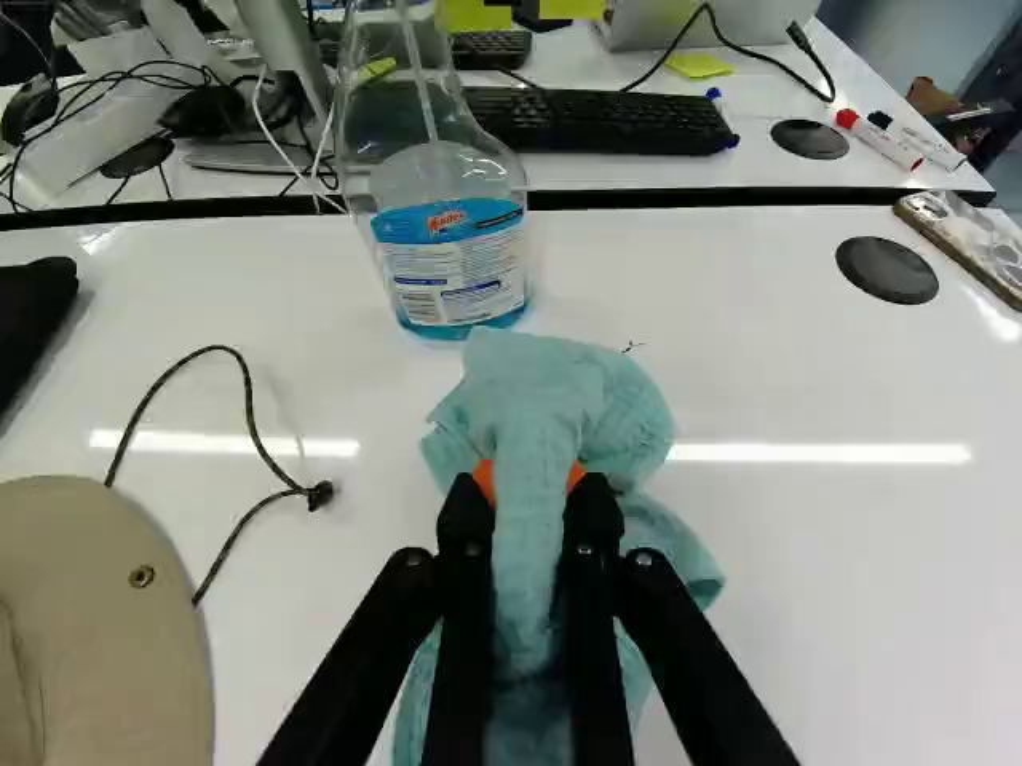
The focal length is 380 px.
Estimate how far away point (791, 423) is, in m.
0.27
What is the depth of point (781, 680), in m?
0.20
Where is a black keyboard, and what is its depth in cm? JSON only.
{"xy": [530, 118], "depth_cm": 42.3}
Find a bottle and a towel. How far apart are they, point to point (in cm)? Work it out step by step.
Bottle: at (435, 190), depth ≈ 21.1 cm
Towel: at (537, 406), depth ≈ 13.6 cm
Offset across the image ≈ 13.0 cm
Depth offset = 21.1 - 13.6 = 7.5 cm
Straight-line distance = sqrt(offset across the image^2 + depth offset^2) = sqrt(13.0^2 + 7.5^2) = 15.0 cm
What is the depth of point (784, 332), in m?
0.32
